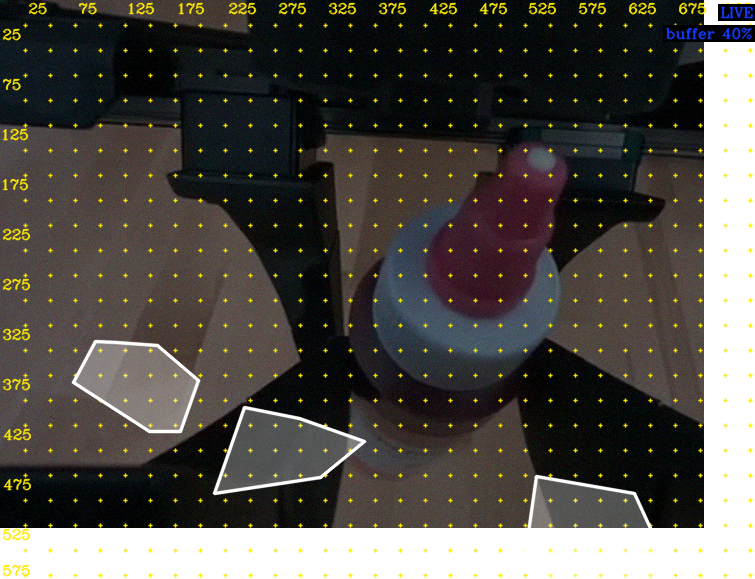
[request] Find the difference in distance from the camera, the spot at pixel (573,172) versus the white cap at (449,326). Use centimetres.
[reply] 3.9 centimetres behind.
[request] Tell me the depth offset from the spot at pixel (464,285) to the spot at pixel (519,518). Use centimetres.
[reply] I'd say 23.3 centimetres.
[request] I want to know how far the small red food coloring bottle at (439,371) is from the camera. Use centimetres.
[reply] 8.5 centimetres or so.
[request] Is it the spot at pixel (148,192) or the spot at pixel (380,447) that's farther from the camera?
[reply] The spot at pixel (148,192) lies farther out.
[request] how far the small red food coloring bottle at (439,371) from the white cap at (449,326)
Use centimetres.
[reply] I'd say 0.9 centimetres.
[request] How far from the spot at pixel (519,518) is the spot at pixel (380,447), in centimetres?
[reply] About 24.5 centimetres, straight-line.
